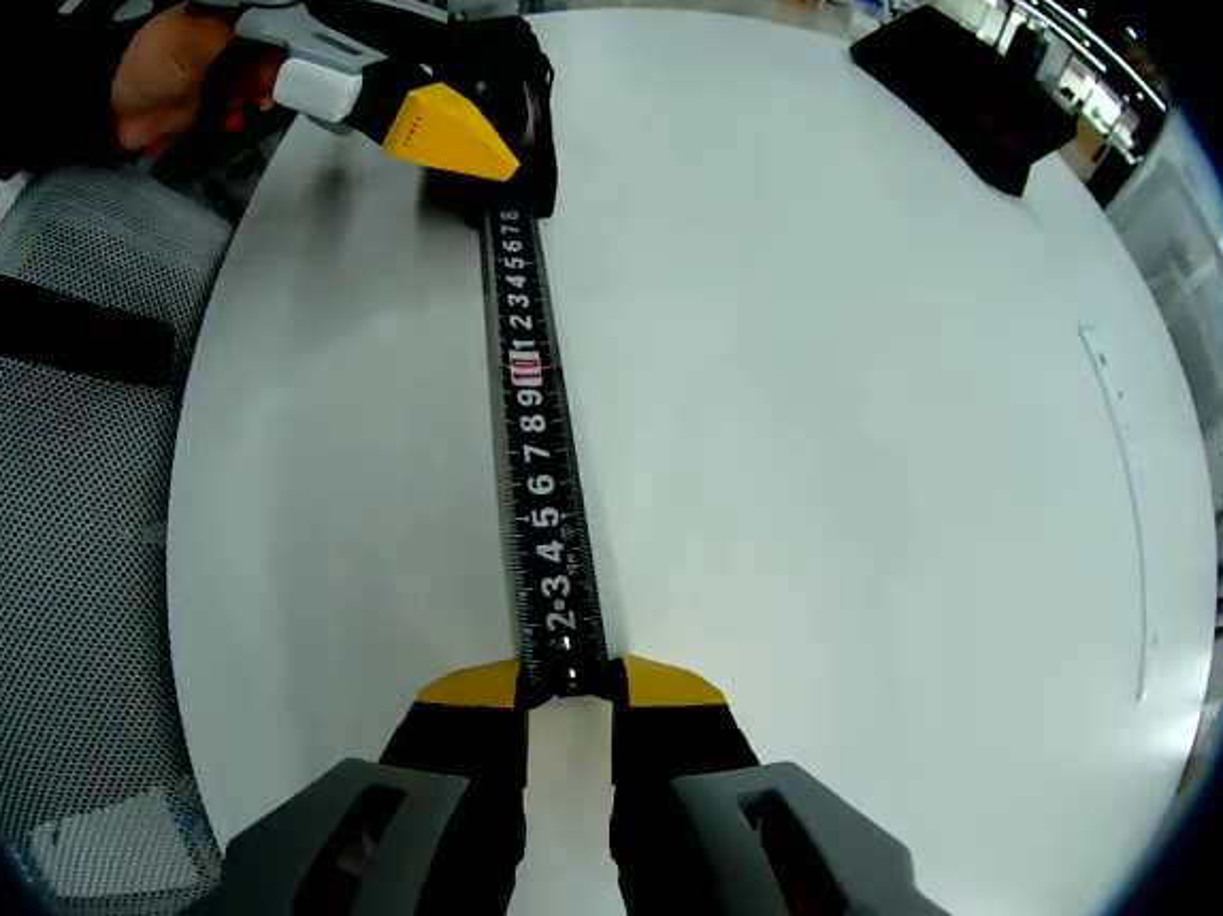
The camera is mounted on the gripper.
I'm curious how wide the black tape measure is. Measure in mm. Roughly is fine. Tell me briefly.
Probably around 21 mm.
How far is the black tape measure from where the picture was taken in mm? Roughly is fine. Tell me briefly.
Depth: 118 mm.
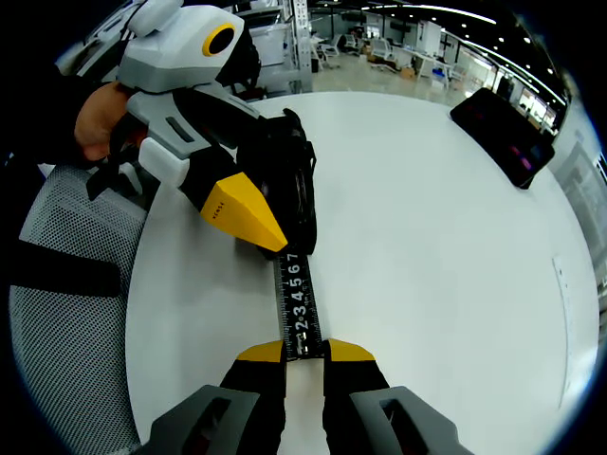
I'm curious how wide the tape measure is. Measure in mm. Roughly is fine. Tell me briefly.
Probably around 22 mm.
How far is the tape measure from where the picture was taken in mm? Roughly is fine. Tell me briefly.
Depth: 115 mm.
